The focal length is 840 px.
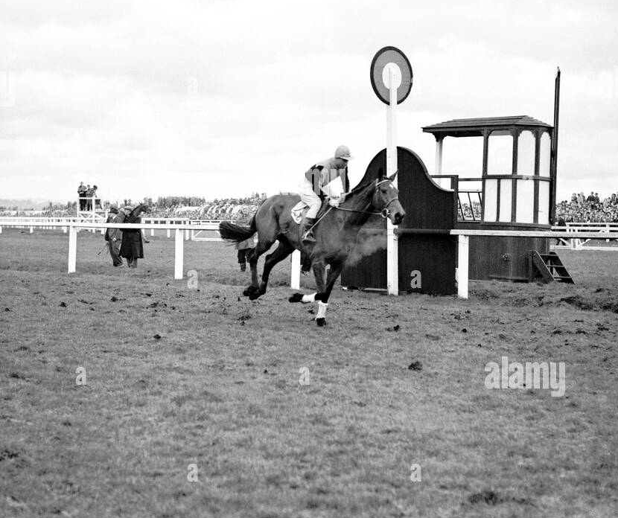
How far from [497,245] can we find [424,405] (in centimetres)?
1042

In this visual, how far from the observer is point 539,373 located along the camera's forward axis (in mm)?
8239

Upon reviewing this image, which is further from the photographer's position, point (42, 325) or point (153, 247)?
point (153, 247)

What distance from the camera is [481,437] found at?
594 cm

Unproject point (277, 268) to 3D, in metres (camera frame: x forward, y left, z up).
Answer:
(21.99, 0.83, -0.24)

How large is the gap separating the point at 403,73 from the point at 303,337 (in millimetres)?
6977

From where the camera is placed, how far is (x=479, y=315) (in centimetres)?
1278

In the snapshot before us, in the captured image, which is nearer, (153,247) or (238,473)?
(238,473)

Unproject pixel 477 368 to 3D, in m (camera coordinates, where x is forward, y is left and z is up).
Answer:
(8.53, -1.71, -1.10)

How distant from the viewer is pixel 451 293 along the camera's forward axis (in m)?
15.2

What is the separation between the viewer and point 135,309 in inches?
505

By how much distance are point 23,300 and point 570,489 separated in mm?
10746

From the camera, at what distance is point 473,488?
15.8 ft

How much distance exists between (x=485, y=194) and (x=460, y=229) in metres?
2.33

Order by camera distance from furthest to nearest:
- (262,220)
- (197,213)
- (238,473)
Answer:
(197,213), (262,220), (238,473)

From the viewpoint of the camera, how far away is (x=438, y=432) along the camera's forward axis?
6.04 meters

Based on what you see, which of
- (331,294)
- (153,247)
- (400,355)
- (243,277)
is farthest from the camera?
(153,247)

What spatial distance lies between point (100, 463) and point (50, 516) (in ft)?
2.85

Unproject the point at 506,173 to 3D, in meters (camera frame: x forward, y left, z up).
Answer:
(17.05, -4.04, 1.76)

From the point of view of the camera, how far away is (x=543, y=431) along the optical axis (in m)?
6.15

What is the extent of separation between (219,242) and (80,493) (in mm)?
38700

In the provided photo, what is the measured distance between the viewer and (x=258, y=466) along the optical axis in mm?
5113

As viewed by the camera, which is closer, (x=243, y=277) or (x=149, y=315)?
(x=149, y=315)
